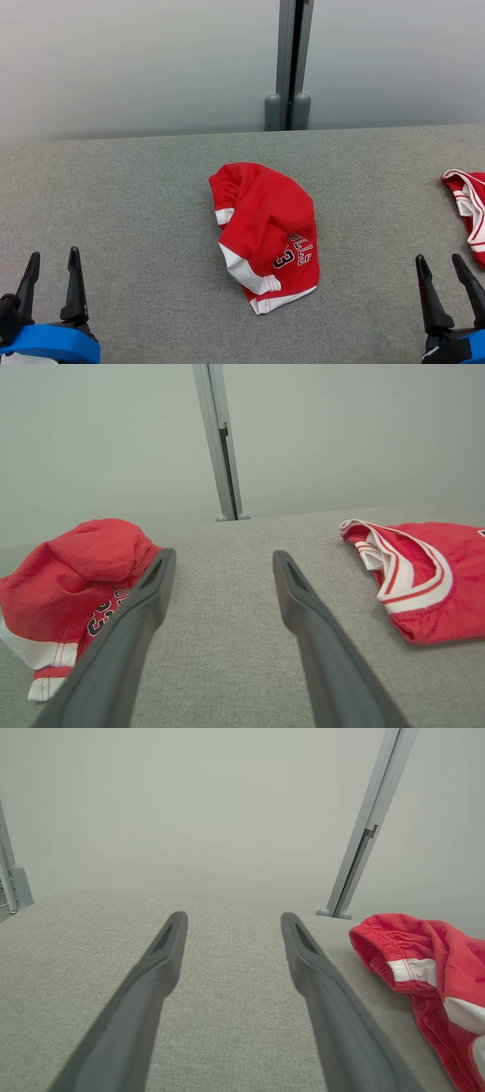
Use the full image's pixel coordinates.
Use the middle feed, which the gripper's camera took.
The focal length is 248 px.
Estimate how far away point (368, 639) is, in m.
0.206
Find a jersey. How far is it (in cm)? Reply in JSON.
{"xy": [460, 576], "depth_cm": 21.8}
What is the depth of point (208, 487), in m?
0.716
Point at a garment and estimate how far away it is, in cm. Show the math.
Location: (77, 576)
Edges: (13, 651), (111, 518)
Size in pixels = sqrt((111 - 13)^2 + (651 - 518)^2) = 165 px
Physical size: about 16.3 cm
Distance from the camera = focal length * physical size / size in pixels = 248 * 16.3 / 165 = 24.5 cm
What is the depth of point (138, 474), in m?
0.724
